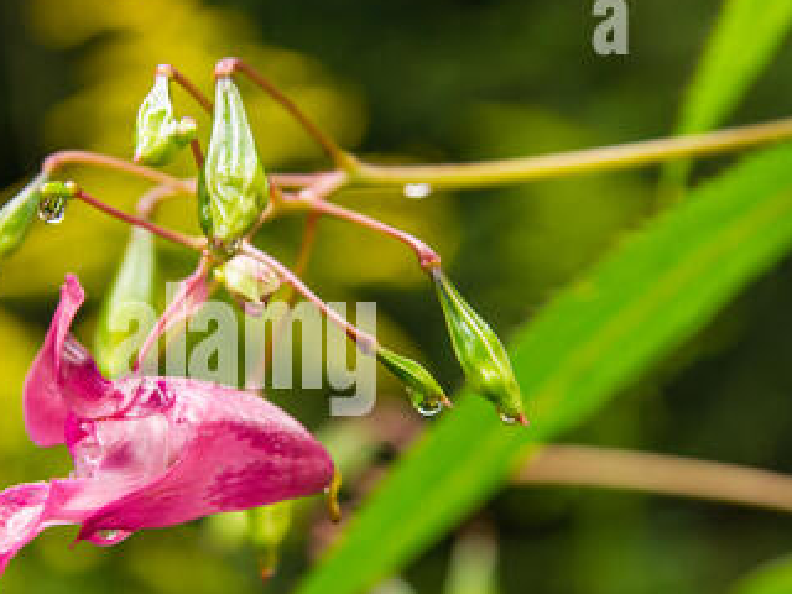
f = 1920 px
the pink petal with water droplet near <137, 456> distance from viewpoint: 188 mm
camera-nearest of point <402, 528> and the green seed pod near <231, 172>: the green seed pod near <231, 172>
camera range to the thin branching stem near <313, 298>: 194 mm
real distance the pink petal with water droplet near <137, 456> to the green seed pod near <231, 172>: 29 mm
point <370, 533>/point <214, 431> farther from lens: point <370, 533>
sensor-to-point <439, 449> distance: 249 mm
